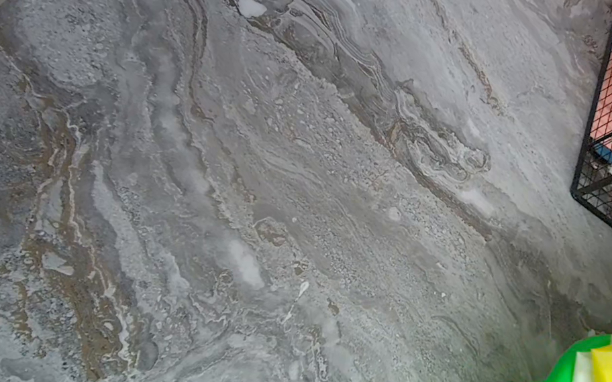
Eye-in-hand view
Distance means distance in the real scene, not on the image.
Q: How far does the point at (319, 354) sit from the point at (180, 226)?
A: approx. 11.5 cm
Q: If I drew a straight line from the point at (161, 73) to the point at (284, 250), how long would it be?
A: approx. 13.4 cm
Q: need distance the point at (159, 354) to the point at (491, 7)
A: approx. 39.5 cm
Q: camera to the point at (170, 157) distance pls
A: approx. 31.5 cm
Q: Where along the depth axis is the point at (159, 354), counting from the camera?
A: approx. 28.4 cm
